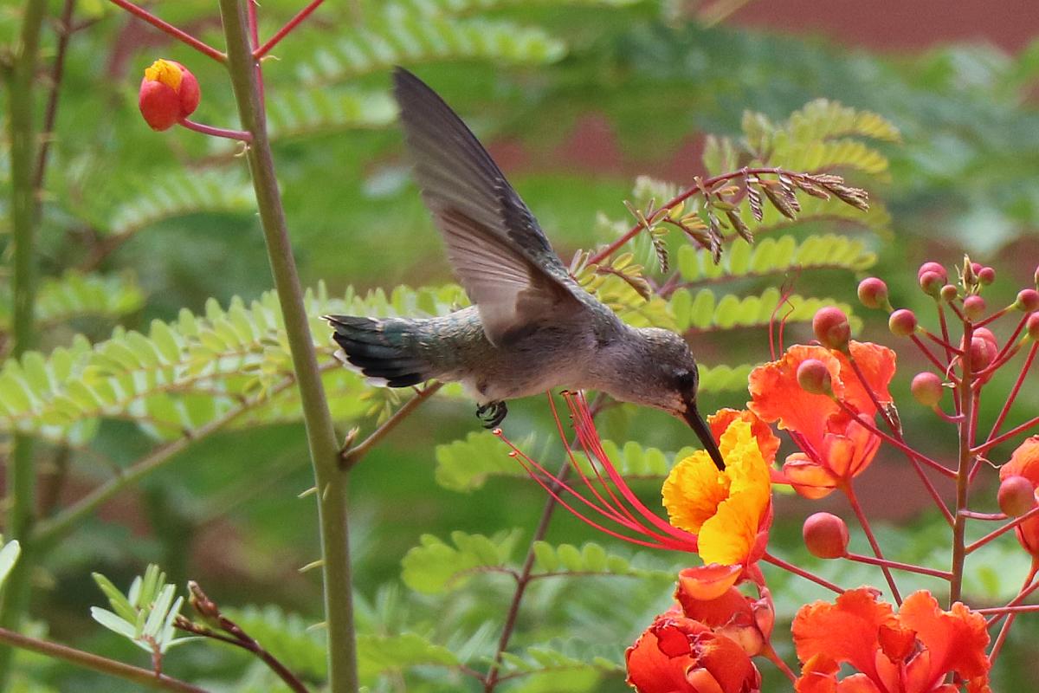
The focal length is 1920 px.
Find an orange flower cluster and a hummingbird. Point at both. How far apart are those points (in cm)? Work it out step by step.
Orange flower cluster: at (825, 412), depth ≈ 34.4 cm
Hummingbird: at (507, 295), depth ≈ 37.0 cm
Offset across the image ≈ 6.1 cm
Depth offset = 37.0 − 34.4 = 2.6 cm
Straight-line distance = √(offset across the image² + depth offset²) = √(6.1² + 2.6²) = 6.6 cm
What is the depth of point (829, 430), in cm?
34.2
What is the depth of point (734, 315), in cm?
40.7
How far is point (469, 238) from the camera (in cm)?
35.8
